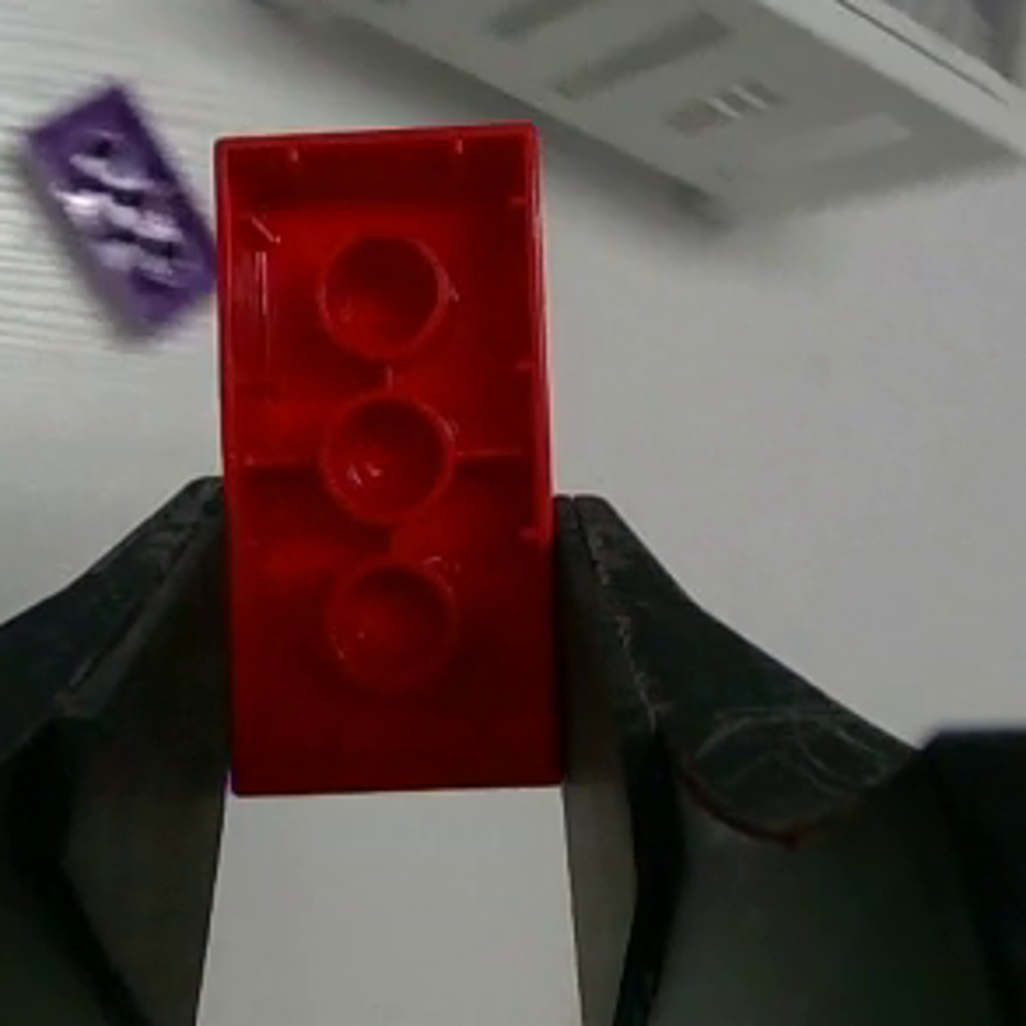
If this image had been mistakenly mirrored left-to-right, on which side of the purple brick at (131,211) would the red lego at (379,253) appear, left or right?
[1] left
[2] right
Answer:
[1]
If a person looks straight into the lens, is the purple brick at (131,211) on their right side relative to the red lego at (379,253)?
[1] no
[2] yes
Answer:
[2]
